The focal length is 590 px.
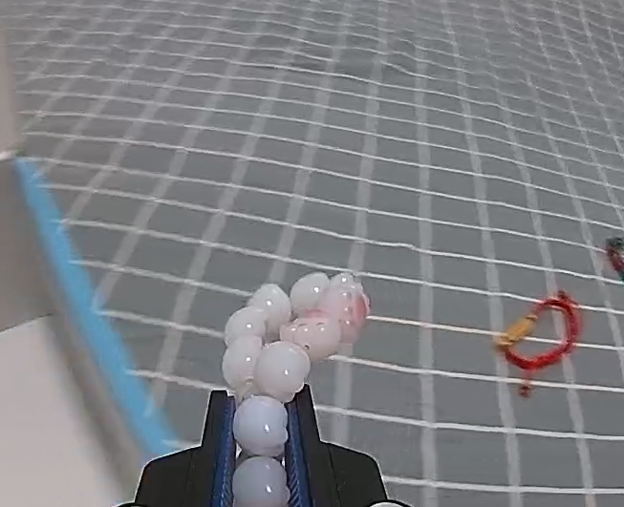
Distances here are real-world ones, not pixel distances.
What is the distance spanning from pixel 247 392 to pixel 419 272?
297 millimetres

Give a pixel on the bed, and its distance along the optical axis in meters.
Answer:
[356,44], 0.675 meters

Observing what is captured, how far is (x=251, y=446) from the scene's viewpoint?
0.111 meters

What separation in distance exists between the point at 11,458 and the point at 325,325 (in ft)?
0.723

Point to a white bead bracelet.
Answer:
[280,340]

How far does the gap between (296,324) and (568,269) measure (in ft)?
1.193

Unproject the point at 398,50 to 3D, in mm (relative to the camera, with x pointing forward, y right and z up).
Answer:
(679, 108, 247)

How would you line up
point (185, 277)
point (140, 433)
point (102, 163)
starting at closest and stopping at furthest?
point (140, 433)
point (185, 277)
point (102, 163)

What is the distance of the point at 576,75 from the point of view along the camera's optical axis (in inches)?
28.72

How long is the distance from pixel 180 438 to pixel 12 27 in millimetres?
588

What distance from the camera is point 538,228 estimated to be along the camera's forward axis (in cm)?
46.6

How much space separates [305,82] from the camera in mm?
591

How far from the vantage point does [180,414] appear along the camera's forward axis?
11.64 inches

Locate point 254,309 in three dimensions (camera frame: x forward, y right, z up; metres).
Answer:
(0.133, -0.013, -0.013)

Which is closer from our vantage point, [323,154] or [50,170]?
[50,170]

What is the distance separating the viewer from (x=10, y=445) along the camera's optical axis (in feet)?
0.867

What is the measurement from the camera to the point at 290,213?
429mm

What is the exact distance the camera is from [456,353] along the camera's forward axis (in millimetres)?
352

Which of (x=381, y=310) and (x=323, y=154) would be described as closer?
(x=381, y=310)
